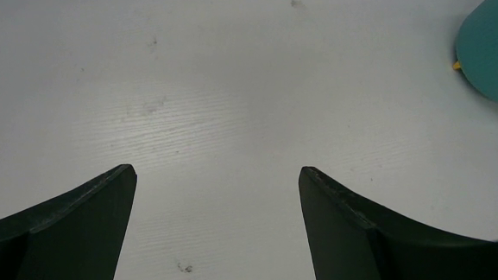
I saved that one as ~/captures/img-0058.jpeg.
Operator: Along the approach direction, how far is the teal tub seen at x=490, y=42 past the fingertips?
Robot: About 227 millimetres.
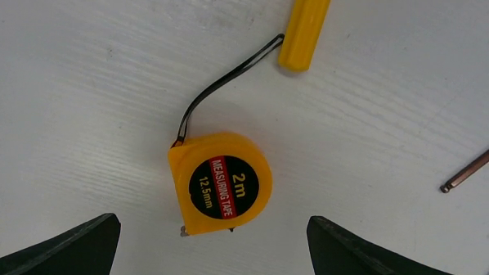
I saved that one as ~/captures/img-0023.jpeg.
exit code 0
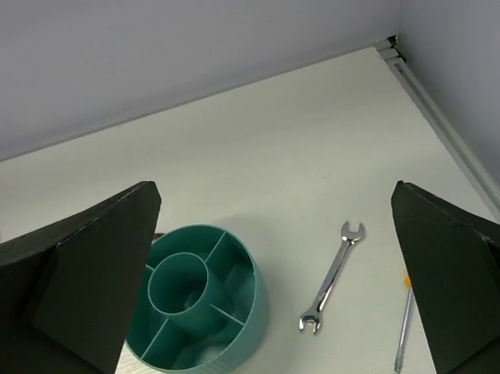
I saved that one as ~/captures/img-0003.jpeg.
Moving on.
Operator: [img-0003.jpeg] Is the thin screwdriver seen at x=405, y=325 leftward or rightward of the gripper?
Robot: Should be right.
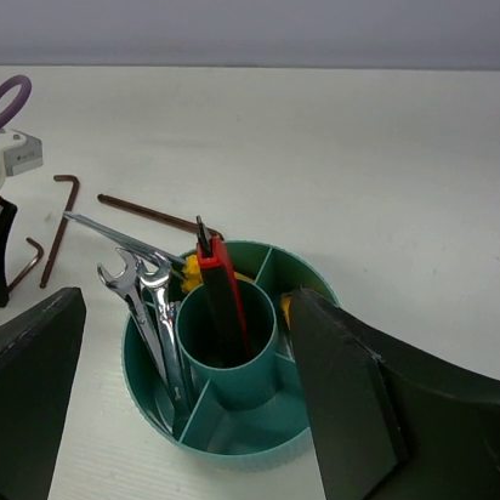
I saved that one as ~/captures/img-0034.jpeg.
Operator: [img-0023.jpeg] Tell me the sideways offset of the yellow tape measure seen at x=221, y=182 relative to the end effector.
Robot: About 4 millimetres right, I think.
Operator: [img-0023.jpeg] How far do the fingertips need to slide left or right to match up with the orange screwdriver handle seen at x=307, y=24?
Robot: Close to 46 millimetres right.
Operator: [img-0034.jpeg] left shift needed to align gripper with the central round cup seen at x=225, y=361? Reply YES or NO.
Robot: NO
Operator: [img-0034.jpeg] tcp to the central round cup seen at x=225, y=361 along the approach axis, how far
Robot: Around 53 millimetres forward.
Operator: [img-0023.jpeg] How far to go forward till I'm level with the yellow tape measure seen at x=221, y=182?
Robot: Approximately 33 millimetres.
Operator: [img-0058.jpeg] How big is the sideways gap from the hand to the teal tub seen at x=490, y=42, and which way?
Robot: Probably 289 millimetres right.
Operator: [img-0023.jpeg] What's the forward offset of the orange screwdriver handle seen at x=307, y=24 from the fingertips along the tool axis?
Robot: About 78 millimetres.
